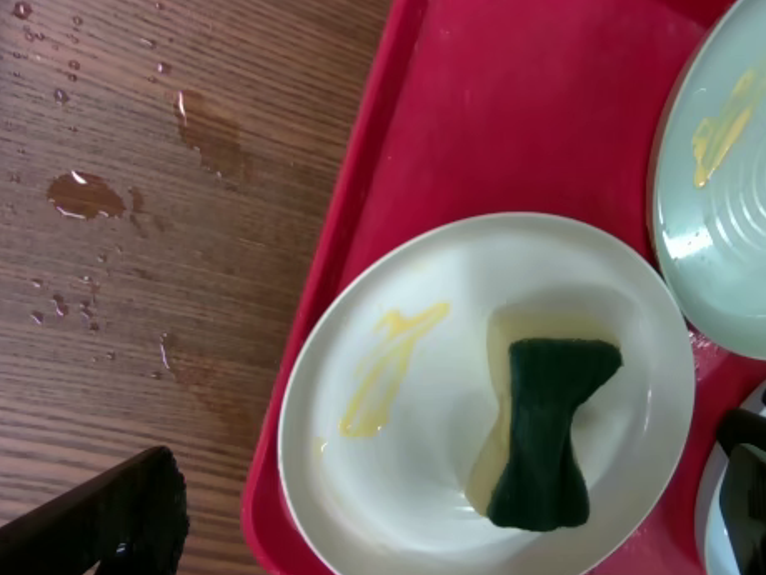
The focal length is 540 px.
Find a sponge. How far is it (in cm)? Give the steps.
Position in the image: (555, 352)
Endpoints: (529, 528), (559, 315)
Size in the image = sqrt((559 - 529)^2 + (528 - 315)^2) = 215 px
Real size: about 9.3 cm
Depth = focal length * real size / size in the image = 540 * 9.3 / 215 = 23.4 cm
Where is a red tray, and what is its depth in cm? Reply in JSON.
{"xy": [525, 72], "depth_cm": 21.9}
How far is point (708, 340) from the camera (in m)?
0.27
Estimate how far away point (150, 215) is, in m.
0.20
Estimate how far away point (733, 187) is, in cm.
25.4
